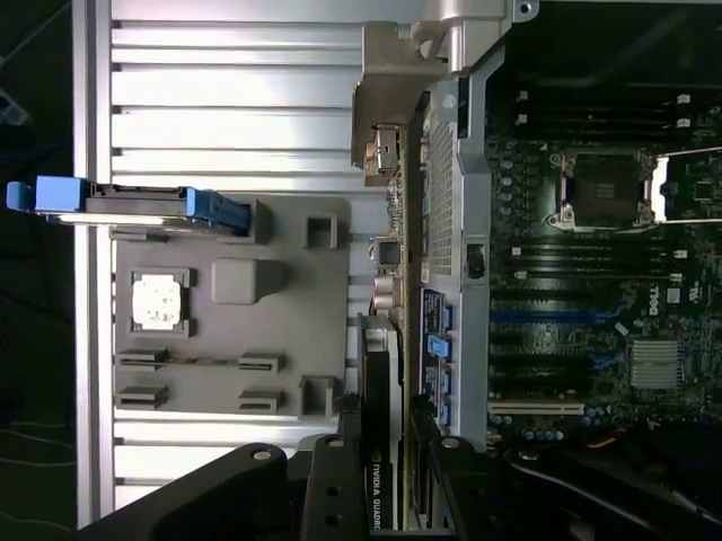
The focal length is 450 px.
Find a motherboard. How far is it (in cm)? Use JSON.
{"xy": [605, 253], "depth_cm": 40.3}
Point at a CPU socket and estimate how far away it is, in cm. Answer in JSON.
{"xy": [605, 185], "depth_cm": 40.0}
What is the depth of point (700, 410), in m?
0.411
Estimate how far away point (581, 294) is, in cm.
40.4
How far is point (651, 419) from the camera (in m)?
0.412
